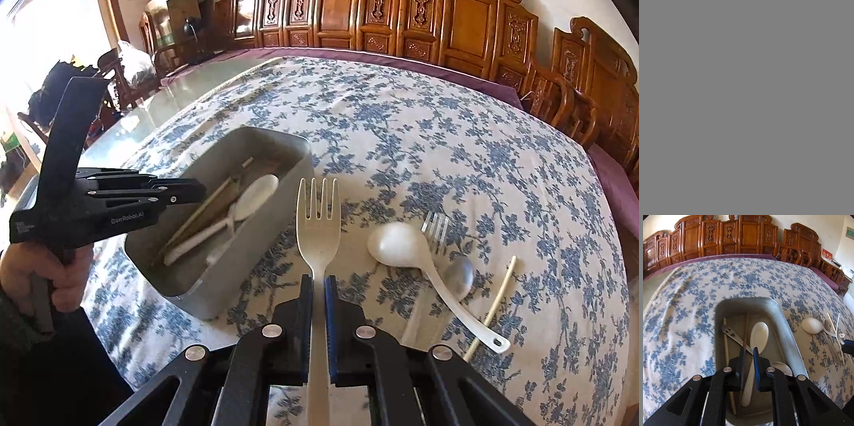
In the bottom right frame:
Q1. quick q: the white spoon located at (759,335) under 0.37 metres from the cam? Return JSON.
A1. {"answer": true}

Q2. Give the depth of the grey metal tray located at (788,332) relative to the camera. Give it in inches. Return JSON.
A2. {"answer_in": 6.4}

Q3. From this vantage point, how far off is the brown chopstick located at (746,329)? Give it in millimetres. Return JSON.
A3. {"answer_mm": 211}

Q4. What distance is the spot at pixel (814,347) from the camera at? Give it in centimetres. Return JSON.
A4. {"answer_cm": 19.9}

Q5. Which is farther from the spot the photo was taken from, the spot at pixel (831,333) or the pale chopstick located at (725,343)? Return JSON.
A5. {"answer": "spot at pixel (831,333)"}

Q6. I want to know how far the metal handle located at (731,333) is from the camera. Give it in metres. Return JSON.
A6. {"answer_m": 0.197}

